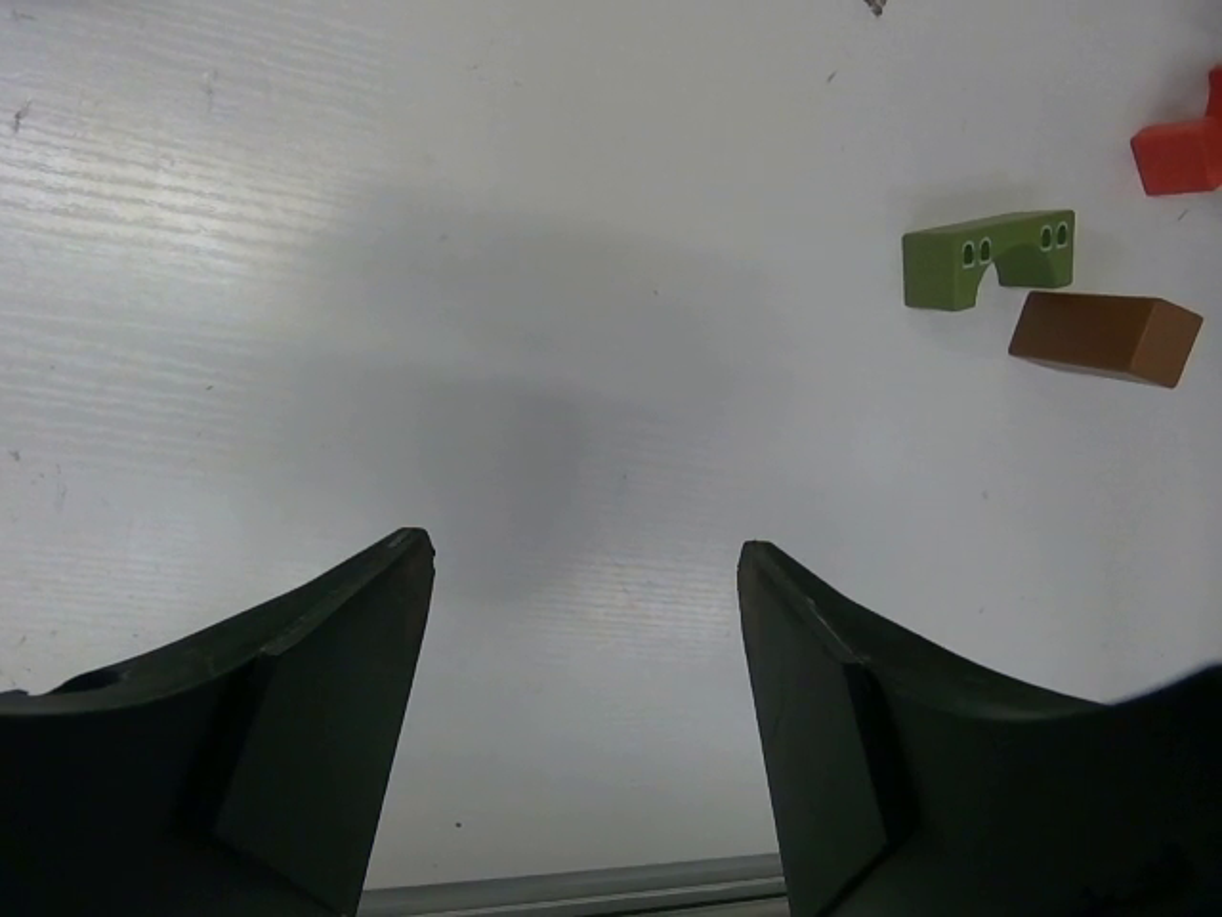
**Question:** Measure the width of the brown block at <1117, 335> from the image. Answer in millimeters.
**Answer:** 30 millimeters

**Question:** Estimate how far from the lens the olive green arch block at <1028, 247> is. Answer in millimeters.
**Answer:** 298 millimeters

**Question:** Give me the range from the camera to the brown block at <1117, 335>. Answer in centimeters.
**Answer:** 29.3 centimeters

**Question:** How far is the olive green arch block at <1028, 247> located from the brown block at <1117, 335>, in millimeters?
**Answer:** 49 millimeters

